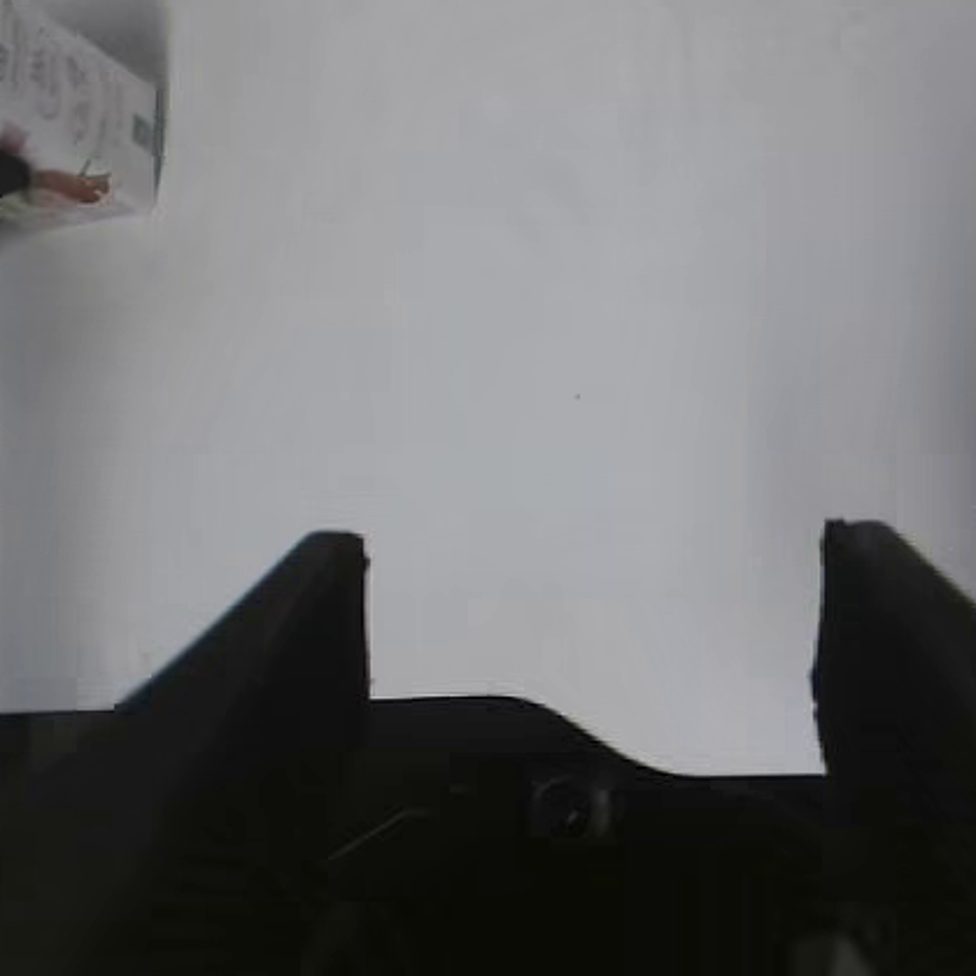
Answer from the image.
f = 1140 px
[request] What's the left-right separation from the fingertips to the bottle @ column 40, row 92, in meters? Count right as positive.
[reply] -0.172
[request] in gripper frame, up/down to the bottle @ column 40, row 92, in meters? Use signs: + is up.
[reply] 0.003
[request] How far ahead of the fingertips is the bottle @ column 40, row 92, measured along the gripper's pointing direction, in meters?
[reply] 0.281
